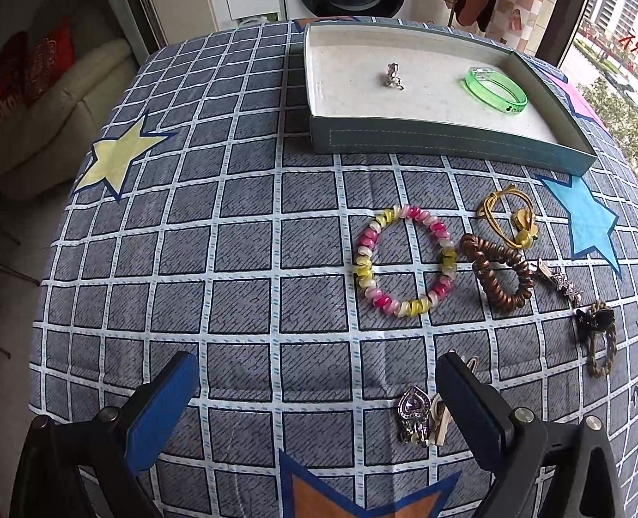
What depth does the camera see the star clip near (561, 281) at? 14.8 cm
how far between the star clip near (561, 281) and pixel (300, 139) 22.6 cm
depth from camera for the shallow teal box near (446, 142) 18.7 cm
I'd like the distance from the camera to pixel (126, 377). 14.2 cm
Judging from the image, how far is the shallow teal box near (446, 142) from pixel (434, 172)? 2.7 cm
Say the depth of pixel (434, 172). 19.5 cm
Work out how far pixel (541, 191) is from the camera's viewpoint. 19.0 cm
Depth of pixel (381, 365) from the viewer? 14.4 cm
